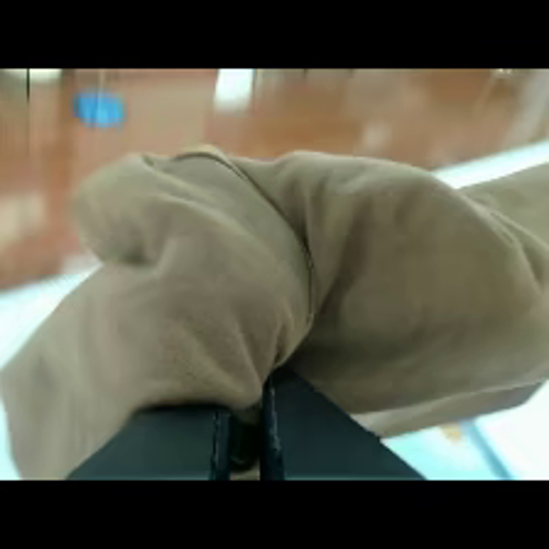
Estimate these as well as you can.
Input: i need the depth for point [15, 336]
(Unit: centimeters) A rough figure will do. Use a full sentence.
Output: From where the picture was taken, point [15, 336] is about 78 centimeters away.
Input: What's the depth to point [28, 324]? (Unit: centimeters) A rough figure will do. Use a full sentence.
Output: The range from the camera to point [28, 324] is 80 centimeters.
